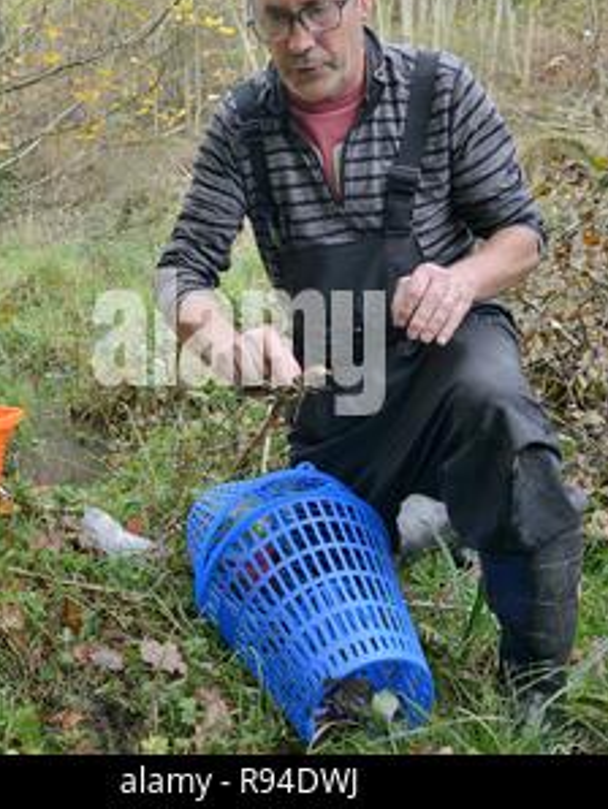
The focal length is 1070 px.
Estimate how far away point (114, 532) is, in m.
2.795
